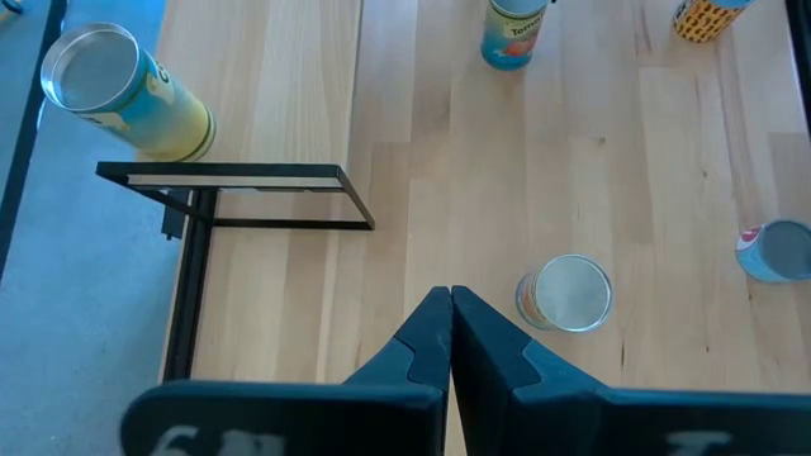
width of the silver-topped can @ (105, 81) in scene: 6.1 cm
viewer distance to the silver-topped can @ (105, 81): 27.7 cm
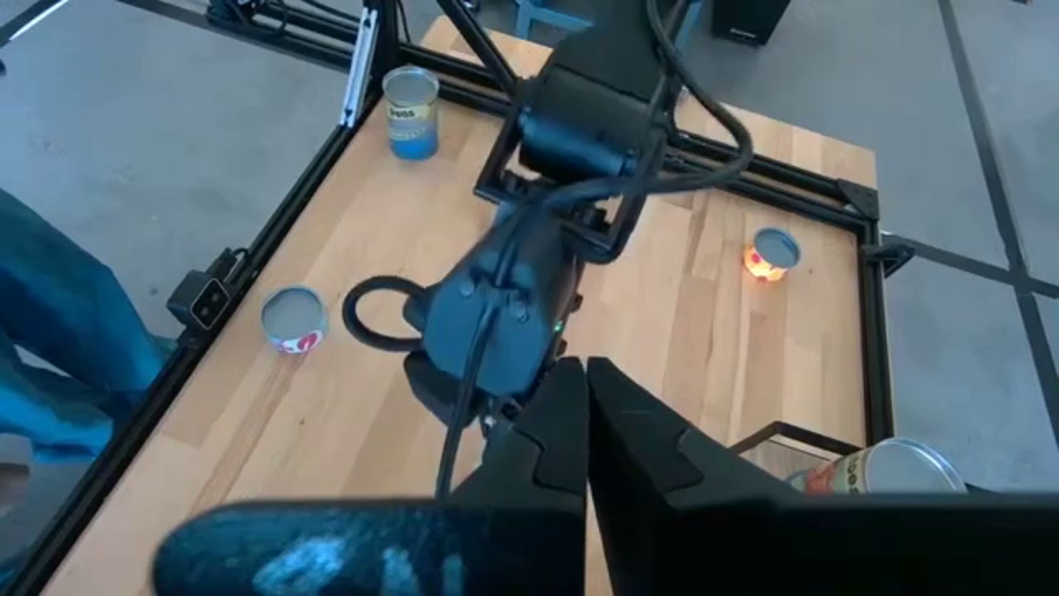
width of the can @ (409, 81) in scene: 5.8 cm
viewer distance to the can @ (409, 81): 65.5 cm
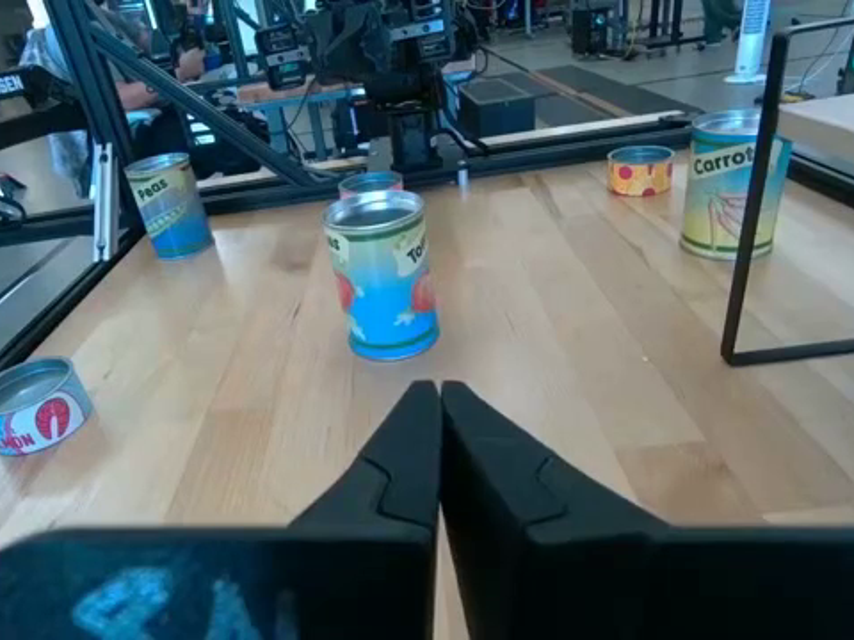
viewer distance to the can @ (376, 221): 36.5 cm
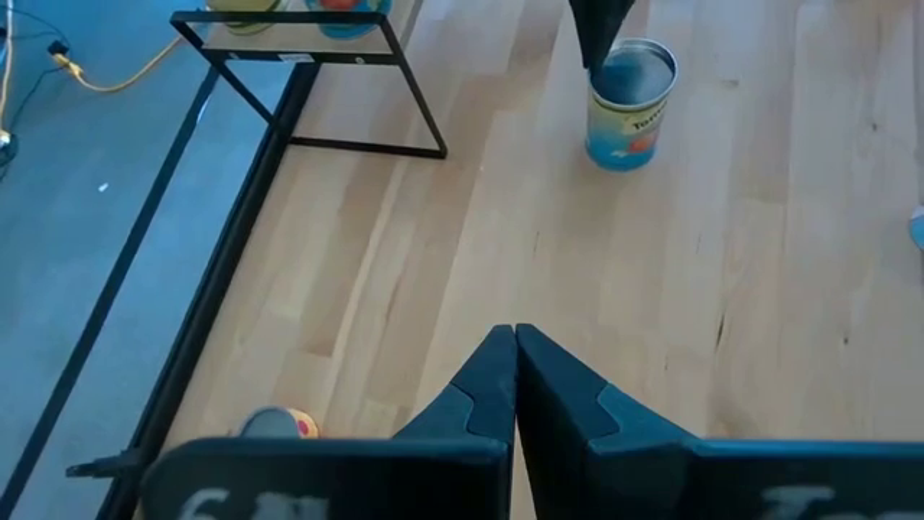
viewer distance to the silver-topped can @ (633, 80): 38.0 cm
